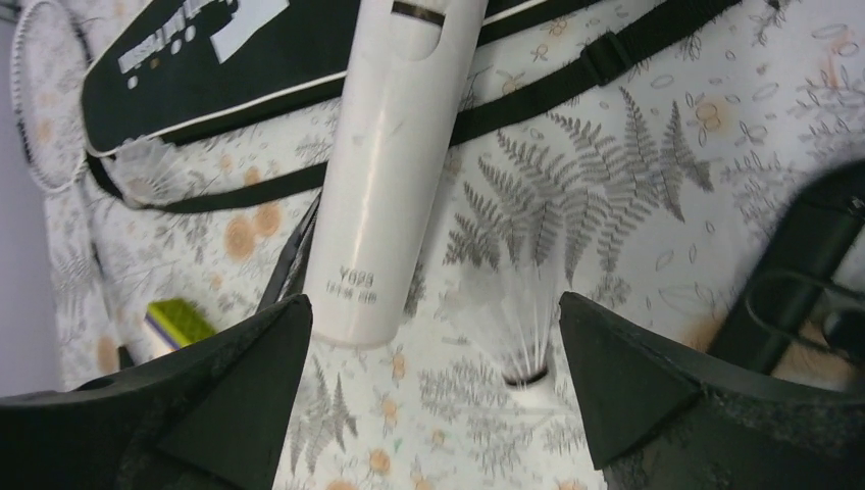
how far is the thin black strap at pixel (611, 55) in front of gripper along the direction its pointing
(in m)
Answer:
0.144
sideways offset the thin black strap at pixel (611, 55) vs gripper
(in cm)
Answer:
9.2 right
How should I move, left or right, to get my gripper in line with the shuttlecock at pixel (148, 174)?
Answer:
left
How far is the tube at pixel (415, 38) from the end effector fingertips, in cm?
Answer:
13.4
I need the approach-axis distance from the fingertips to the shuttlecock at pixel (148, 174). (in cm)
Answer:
24.6
